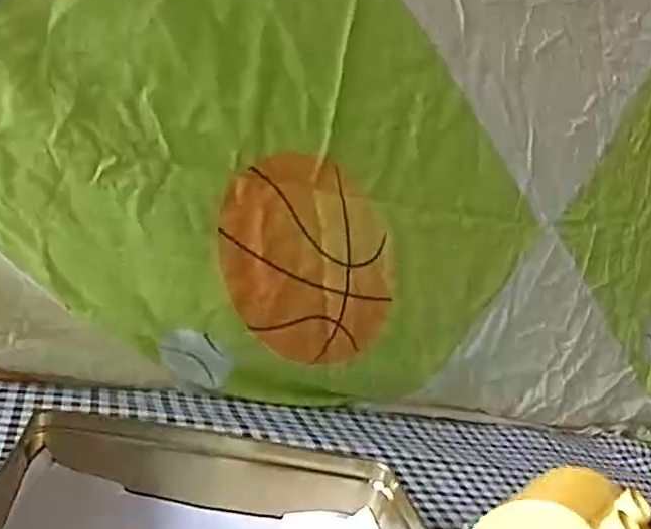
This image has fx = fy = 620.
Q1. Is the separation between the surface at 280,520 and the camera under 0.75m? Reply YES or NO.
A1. YES

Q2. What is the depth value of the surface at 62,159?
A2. roughly 0.377m

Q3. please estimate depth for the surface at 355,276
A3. roughly 0.486m

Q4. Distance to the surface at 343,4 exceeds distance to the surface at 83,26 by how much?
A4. roughly 0.078m

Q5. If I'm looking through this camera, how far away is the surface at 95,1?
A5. roughly 0.363m

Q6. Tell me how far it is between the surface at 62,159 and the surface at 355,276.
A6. roughly 0.234m

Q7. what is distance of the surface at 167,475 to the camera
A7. roughly 0.305m

